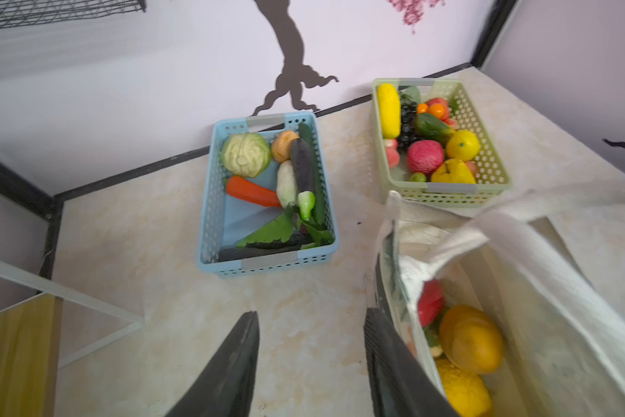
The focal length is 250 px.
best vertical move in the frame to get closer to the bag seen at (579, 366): down
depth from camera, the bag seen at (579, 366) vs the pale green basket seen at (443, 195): closer
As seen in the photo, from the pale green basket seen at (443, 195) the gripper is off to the left.
